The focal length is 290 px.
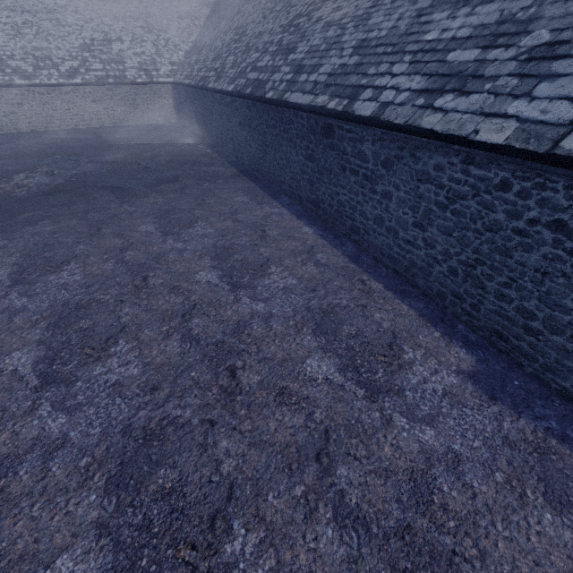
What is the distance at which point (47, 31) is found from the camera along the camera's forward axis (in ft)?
70.3

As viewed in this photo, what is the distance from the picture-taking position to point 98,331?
4.98m

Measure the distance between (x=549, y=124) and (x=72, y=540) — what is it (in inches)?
266

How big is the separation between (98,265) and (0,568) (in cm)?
539

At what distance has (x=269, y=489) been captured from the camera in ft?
10.2

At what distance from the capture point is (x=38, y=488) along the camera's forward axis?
3115 mm

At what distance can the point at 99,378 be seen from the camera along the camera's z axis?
4227 millimetres

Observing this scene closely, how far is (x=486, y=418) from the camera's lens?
146 inches

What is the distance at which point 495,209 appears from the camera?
4.08 m

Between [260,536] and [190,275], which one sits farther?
[190,275]

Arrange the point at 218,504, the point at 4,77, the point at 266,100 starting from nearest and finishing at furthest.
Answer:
the point at 218,504 → the point at 266,100 → the point at 4,77

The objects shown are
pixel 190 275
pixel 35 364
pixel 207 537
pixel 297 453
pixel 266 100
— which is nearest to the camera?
pixel 207 537

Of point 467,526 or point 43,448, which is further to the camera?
point 43,448

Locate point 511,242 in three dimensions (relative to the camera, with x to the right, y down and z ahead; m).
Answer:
(3.15, -0.62, 4.01)

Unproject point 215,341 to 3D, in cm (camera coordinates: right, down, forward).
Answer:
(-119, 92, 479)

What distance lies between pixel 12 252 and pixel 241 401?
24.5 ft

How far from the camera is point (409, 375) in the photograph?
4242mm

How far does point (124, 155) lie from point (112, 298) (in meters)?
13.1

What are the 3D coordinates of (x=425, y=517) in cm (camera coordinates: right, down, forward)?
(141, 234, 290)

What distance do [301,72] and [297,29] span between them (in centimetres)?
320

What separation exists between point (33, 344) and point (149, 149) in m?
14.9

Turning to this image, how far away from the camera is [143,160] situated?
14.4m

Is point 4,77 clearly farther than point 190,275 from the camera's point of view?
Yes
